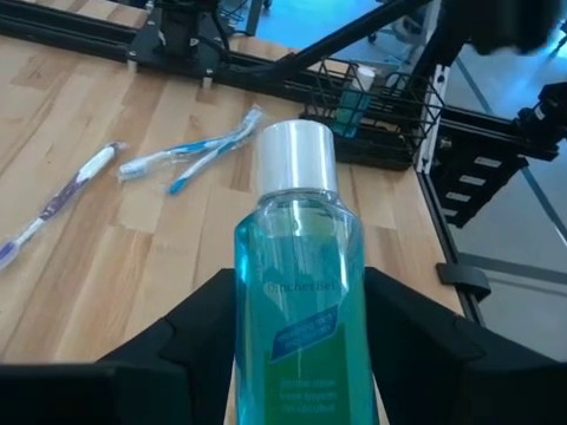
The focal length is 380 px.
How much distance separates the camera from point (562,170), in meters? 2.589
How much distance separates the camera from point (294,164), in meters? 0.101
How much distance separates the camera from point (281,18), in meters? 2.866
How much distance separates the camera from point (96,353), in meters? 0.276
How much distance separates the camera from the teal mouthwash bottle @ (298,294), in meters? 0.090
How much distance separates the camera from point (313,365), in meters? 0.086
